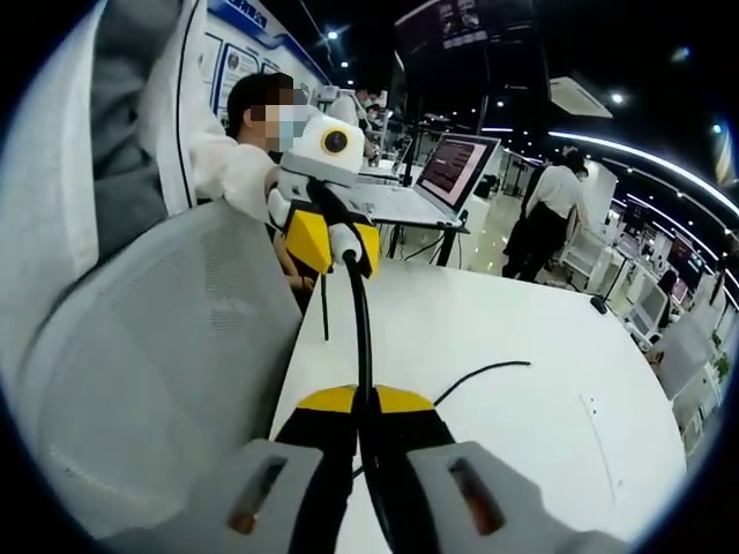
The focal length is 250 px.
The spot at [441, 287] lies at roughly 58.7 cm from the camera.
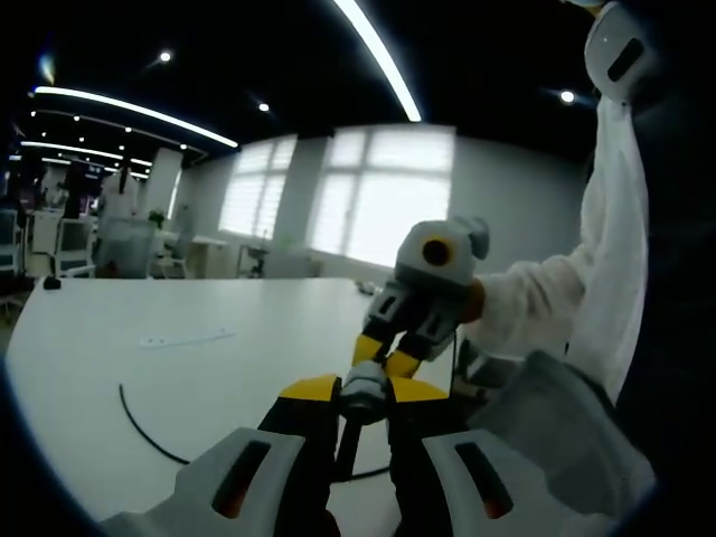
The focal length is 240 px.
The spot at [250, 213] lies at roughly 351.4 cm from the camera.
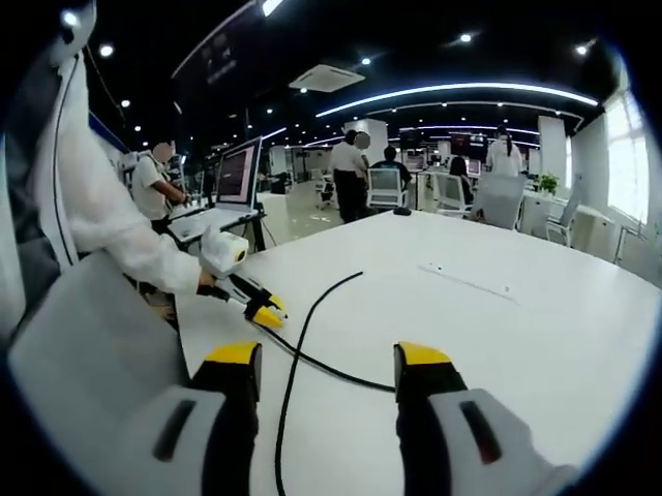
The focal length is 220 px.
The spot at [488, 216] lies at roughly 114.5 cm from the camera.
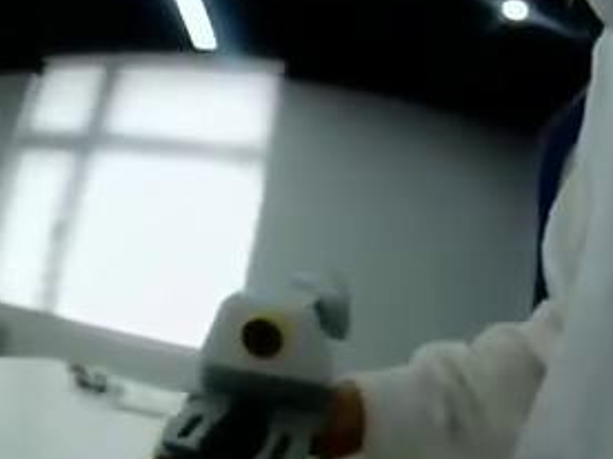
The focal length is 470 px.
The spot at [303, 176] lies at roughly 259.9 cm from the camera.
